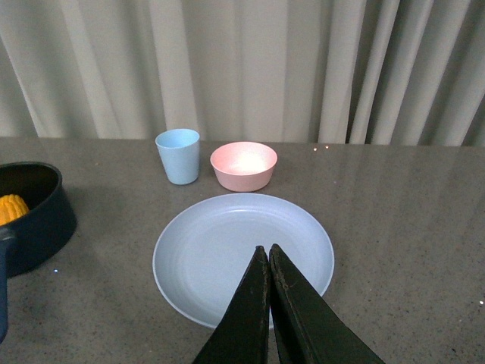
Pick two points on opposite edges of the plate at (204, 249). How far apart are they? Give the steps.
True size ≈ 22.4 cm
Edges: (155, 280), (323, 229)
Size in pixels = √((323 - 155)² + (280 - 229)²) = 176 px
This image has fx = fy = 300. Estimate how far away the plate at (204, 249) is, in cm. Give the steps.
Depth = focal length × true size / size in pixels = 300 × 22.4 / 176 = 38.2 cm
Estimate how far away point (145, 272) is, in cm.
39.1
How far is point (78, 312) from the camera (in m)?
0.345
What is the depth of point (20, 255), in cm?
37.7
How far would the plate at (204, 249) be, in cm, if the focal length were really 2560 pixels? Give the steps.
Depth = focal length × true size / size in pixels = 2560 × 22.4 / 176 = 325.8 cm
